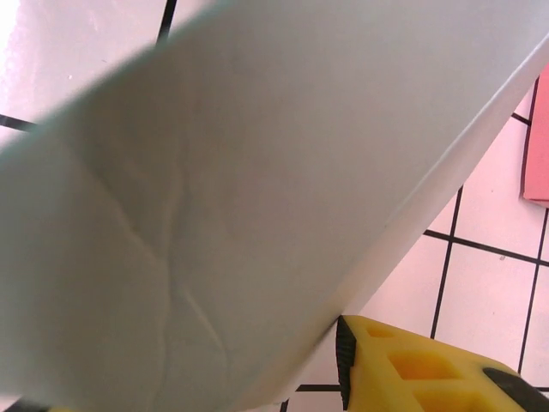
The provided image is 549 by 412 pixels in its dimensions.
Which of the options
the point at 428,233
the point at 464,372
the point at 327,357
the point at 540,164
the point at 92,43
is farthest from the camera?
the point at 540,164

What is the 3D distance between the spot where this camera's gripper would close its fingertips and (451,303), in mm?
181

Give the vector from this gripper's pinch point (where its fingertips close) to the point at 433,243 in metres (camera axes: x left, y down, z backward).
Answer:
(-0.101, -0.013, -0.125)

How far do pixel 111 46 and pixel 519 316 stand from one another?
0.319 metres

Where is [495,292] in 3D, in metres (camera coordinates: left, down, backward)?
(-0.161, 0.060, -0.245)

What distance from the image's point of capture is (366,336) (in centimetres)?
7.6

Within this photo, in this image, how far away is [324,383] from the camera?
0.190 m

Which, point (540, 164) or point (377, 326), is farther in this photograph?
point (540, 164)

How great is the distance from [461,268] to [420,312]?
0.146 feet

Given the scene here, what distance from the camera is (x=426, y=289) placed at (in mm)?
218

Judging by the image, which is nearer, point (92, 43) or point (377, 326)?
point (377, 326)

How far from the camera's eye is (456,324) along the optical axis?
0.230 meters

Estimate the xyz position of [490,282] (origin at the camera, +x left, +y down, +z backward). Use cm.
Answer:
(-15.6, 5.3, -24.2)

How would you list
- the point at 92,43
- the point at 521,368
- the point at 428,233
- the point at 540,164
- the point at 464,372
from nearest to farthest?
the point at 464,372 → the point at 92,43 → the point at 428,233 → the point at 540,164 → the point at 521,368

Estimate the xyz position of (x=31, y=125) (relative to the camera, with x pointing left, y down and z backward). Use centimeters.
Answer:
(9.4, -3.3, -13.0)

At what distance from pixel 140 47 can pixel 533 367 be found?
350 millimetres

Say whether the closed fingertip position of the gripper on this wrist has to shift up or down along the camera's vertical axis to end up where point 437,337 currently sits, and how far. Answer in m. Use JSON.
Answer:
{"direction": "down", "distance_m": 0.051}

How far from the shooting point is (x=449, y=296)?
22.6cm

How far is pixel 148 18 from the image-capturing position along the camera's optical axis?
0.146 meters

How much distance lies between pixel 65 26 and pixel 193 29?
50 mm

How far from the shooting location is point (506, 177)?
0.244 metres

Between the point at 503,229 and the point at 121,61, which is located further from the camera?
the point at 503,229

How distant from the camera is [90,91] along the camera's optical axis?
0.138 meters

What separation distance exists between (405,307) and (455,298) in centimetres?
4.5

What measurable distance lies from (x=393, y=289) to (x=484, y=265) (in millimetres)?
83

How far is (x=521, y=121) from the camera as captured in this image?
249 mm

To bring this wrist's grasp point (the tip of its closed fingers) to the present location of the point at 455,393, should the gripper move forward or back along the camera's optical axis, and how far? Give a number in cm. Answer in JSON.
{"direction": "back", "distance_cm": 3.6}
